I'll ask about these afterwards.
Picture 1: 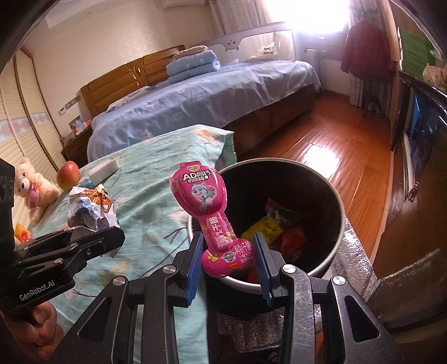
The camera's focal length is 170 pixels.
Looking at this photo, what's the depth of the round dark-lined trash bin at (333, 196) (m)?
Estimated at 0.197 metres.
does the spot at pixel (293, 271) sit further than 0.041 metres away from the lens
yes
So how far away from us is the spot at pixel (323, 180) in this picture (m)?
I'd estimate 0.217 metres.
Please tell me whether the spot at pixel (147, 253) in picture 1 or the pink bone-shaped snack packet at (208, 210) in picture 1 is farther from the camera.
The spot at pixel (147, 253) in picture 1, it's more distant.
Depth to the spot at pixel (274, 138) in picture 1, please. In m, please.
1.160 metres or so.
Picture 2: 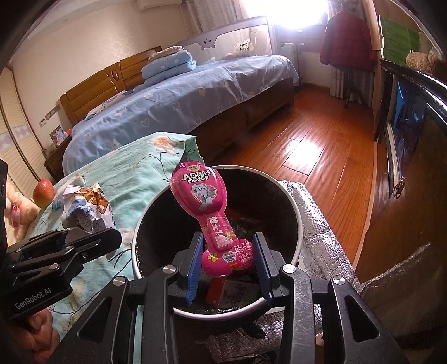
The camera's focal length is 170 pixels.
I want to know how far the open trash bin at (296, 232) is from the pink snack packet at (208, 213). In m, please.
Estimated: 0.095 metres.
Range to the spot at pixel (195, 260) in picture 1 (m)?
0.090 metres from the camera.
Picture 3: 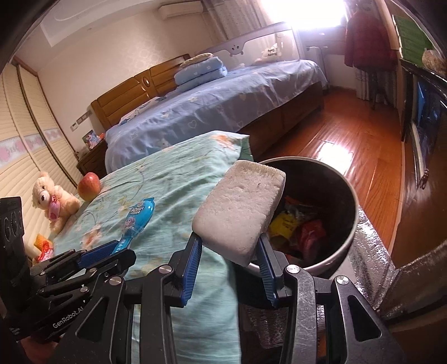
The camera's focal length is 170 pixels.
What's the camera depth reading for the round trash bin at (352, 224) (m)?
I'd say 0.163 metres.
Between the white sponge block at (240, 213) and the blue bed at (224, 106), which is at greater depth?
The blue bed is the farther one.
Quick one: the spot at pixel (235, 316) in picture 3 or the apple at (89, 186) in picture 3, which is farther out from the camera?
The apple at (89, 186) in picture 3 is further.
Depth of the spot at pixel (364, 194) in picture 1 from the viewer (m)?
About 0.674 metres.
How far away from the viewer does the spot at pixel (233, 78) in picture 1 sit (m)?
The depth is 0.733 metres.
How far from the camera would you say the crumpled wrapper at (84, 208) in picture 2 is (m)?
Estimated at 0.095 metres.
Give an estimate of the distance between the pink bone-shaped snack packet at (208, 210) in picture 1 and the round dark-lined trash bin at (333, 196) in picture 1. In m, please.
Around 0.170 metres.
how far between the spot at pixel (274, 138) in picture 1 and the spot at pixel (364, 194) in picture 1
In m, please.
Looks like 0.718 metres.
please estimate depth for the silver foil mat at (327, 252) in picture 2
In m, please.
It's roughly 0.340 metres from the lens.
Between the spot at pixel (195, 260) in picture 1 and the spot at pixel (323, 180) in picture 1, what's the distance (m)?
Approximately 0.207 metres.
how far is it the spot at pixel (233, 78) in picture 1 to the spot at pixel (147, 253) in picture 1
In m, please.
About 0.862 metres.
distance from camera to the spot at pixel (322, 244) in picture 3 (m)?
The camera is 0.266 metres from the spot at pixel (322, 244) in picture 3.
